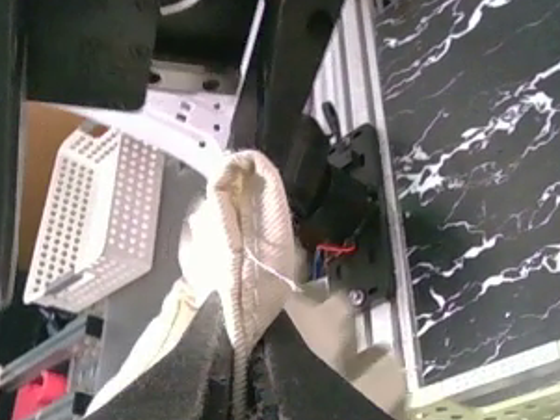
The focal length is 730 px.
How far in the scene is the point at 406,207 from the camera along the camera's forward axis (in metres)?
0.663

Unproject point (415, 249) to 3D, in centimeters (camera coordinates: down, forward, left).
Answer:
(3.4, 63.3, -11.6)

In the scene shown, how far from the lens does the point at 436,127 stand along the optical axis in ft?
2.218

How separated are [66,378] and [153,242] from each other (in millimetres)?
239

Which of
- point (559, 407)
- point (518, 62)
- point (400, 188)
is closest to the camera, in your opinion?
point (559, 407)

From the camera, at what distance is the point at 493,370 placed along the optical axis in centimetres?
43.0

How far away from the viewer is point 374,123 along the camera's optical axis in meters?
0.743

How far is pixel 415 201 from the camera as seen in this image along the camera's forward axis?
2.153 feet

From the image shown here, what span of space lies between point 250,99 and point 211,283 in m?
0.094

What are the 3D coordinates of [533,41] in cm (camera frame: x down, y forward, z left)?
(-14.4, 62.9, -21.6)

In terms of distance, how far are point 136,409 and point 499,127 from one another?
580 mm

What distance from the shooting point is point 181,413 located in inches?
3.20

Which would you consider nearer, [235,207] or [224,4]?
[235,207]

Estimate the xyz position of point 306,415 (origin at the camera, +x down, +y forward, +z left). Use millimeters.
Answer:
(23, 82, -3)

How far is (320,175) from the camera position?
2.071ft

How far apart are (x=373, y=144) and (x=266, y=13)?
0.530 metres

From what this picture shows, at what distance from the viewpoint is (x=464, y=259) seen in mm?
589

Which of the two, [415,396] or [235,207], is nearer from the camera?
[235,207]

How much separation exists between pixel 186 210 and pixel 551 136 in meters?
0.517

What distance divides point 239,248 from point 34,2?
0.126 m

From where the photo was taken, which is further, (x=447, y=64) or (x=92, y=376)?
(x=92, y=376)

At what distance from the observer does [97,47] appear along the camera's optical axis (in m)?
0.217

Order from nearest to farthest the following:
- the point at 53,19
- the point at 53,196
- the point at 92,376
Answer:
1. the point at 53,19
2. the point at 92,376
3. the point at 53,196
